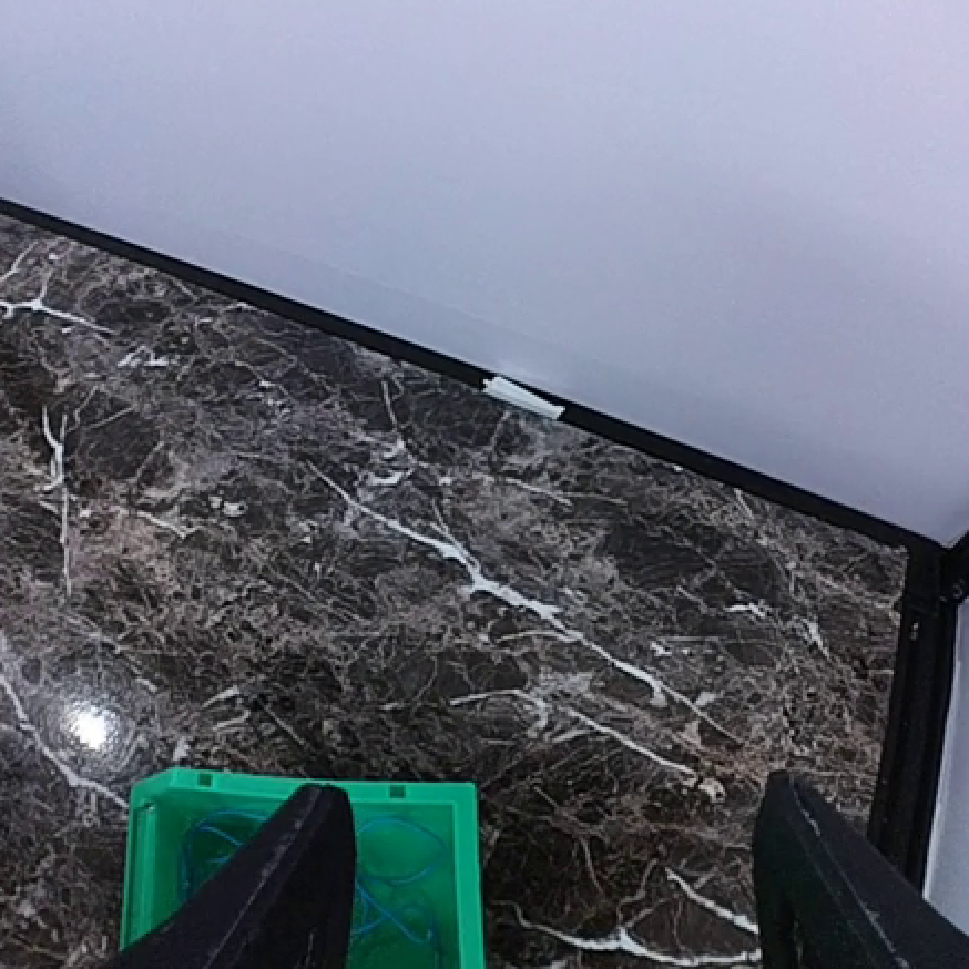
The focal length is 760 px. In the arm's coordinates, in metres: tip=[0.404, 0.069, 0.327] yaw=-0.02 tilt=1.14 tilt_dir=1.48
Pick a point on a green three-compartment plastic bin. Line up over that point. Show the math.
Green three-compartment plastic bin: pixel (431, 814)
Spot straight below the gripper: (466, 917)
Gap right in the picture ≈ -0.017 m
Gap up in the picture ≈ 0.048 m
Picture right, in the arm's axes = (cos(yaw), sin(yaw)) = (cos(-0.02), sin(-0.02)) = (1.000, -0.020)
Picture up, in the arm's axes = (-sin(yaw), cos(yaw)) = (0.020, 1.000)
Move = gap right × picture right + gap up × picture up = -0.017 × (1.000, -0.020) + 0.048 × (0.020, 1.000) = (-0.016, 0.048) m
Target = tip + move = (0.404, 0.069) + (-0.016, 0.048) = (0.388, 0.117) m
Length of the move = √((-0.016)² + 0.048²) = 0.051 m
Lined up before moving (within 0.02 m)? 0.051 ≥ 0.02, so no
